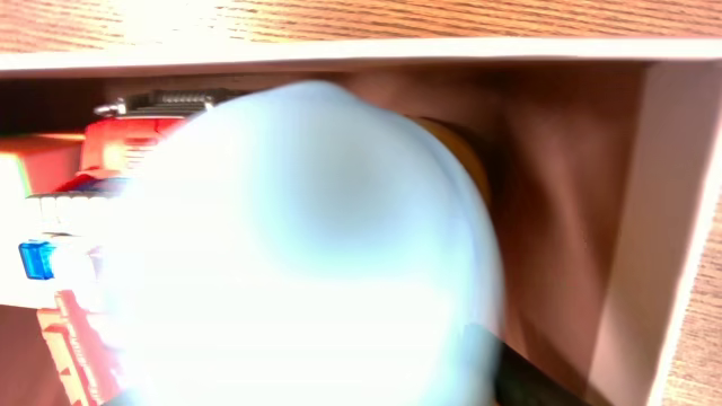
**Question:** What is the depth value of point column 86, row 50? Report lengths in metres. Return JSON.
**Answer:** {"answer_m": 0.136}

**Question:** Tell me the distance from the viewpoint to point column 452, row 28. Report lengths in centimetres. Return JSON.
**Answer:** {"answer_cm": 12.0}

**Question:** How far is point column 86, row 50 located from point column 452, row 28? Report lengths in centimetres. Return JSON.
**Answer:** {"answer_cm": 13.4}

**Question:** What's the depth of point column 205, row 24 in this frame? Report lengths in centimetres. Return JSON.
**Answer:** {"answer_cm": 12.8}

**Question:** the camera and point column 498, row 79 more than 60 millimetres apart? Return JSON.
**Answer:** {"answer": true}

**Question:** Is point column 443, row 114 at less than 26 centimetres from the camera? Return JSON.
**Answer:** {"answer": true}

